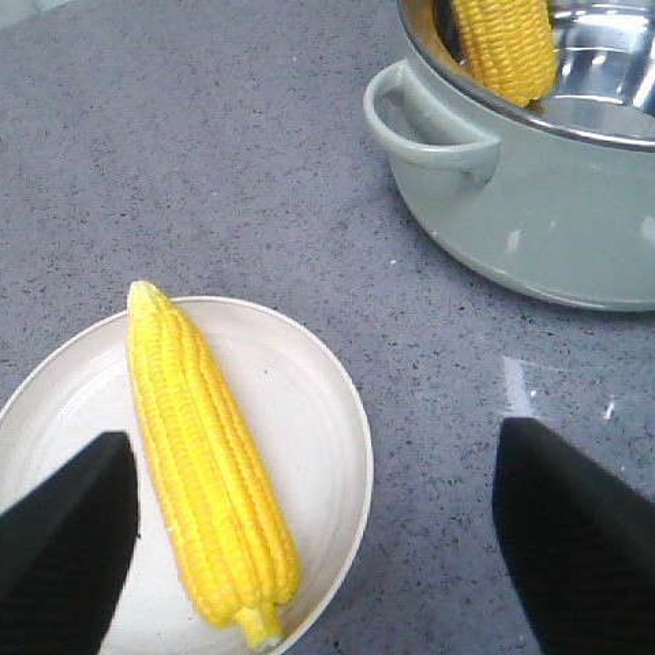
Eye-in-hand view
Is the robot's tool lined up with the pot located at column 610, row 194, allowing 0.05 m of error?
Nope
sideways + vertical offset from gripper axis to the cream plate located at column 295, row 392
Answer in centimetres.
0.9 cm left; 10.9 cm down
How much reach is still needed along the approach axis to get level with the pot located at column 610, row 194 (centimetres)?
Approx. 18.3 cm
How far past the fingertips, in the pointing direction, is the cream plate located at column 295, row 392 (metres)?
Approx. 0.217 m
